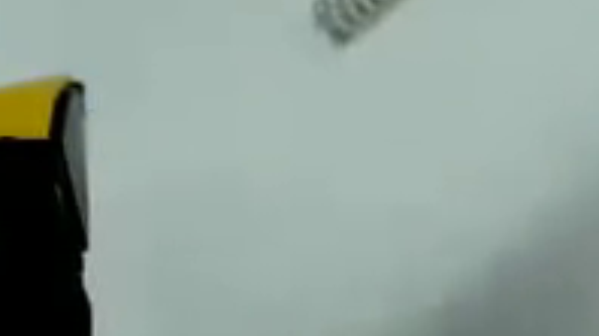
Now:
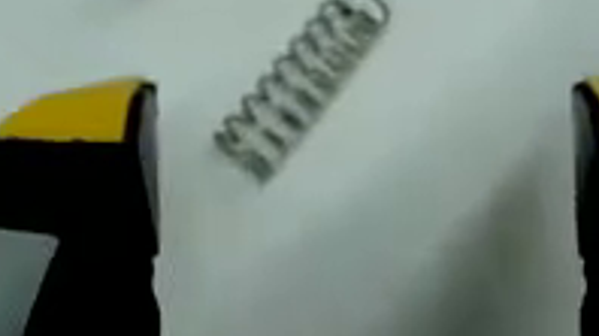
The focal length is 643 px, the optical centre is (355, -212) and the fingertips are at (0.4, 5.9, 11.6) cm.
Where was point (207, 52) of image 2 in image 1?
out of view
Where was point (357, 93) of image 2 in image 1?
[414, 5]
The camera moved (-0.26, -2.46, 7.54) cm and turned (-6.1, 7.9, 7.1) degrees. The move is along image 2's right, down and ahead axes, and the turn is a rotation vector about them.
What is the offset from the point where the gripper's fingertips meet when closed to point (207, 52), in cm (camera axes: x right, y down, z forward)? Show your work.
Match in image 1: out of view, so can't triangulate
Depth by eye ≈ 14.5 cm
Right of the camera ≈ -3.6 cm
Down from the camera ≈ 6.5 cm
Offset = (right, down, depth) - fingertips = (-3.6, 6.5, 14.5) - (0.4, 5.9, 11.6) = (-4.0, 0.6, 2.9) cm
Between the fingers? no
